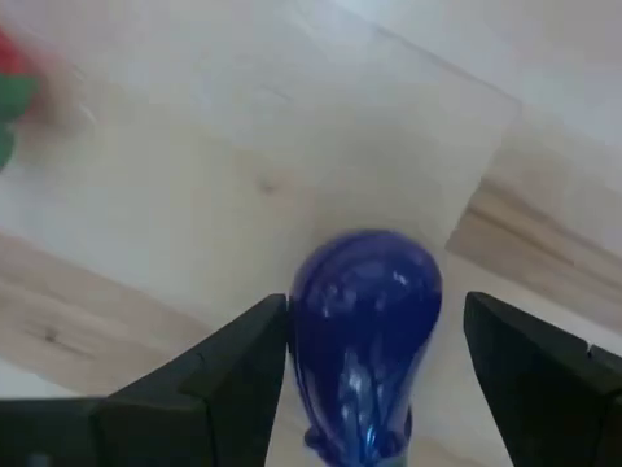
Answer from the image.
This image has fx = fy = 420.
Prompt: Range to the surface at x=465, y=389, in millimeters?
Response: approx. 122 mm

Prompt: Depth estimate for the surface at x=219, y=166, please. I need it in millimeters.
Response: approx. 117 mm

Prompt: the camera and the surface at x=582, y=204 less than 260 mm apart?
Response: yes

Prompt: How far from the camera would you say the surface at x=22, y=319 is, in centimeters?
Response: approx. 13.1 cm

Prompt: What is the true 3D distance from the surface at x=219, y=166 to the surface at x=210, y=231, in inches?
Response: approx. 0.7 in

